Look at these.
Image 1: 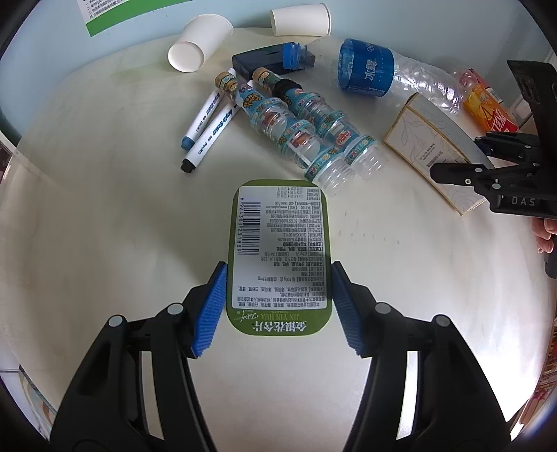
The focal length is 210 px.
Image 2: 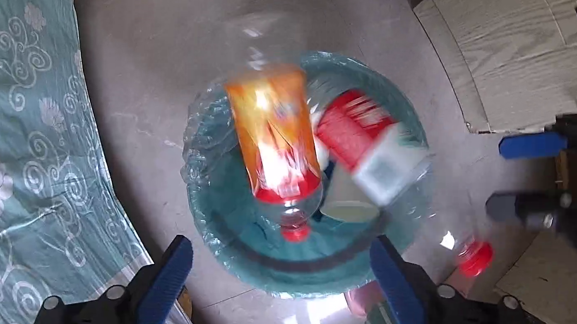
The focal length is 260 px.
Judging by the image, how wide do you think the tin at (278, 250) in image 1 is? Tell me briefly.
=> 54 millimetres wide.
